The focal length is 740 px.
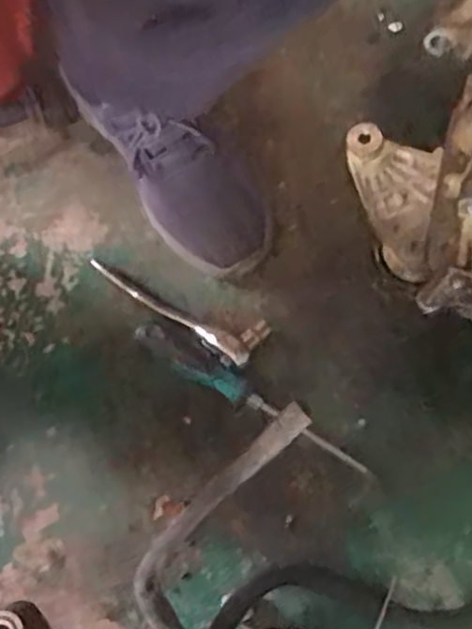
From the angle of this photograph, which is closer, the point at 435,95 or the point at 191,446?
the point at 191,446

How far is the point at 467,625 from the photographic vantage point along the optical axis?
523 mm

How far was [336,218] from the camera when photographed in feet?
2.214

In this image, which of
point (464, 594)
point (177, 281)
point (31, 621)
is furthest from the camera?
point (177, 281)

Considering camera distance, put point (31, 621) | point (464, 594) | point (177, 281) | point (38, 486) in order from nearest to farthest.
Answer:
point (31, 621) → point (464, 594) → point (38, 486) → point (177, 281)

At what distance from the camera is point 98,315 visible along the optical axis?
25.85 inches

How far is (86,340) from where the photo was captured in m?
0.649

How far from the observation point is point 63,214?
26.95 inches

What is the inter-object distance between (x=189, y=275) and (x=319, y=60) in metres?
0.241

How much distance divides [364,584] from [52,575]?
0.244 meters

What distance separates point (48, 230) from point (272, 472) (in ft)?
0.971

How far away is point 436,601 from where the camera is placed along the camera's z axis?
53.4cm

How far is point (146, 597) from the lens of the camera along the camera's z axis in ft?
1.618

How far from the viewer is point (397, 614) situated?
53.7 cm

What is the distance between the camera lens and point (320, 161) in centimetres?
69.3

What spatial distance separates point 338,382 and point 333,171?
0.204 metres

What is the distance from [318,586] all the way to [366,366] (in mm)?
187

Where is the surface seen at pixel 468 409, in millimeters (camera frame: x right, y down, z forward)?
(194, 79, 603)

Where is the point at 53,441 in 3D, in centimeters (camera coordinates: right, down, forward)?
(-15.2, 10.6, 61.4)

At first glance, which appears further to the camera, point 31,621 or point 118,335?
point 118,335

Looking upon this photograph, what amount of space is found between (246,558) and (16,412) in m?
0.231

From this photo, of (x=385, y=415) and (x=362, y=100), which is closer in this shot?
(x=385, y=415)

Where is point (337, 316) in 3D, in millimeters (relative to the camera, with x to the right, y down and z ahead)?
(88, 2, 641)
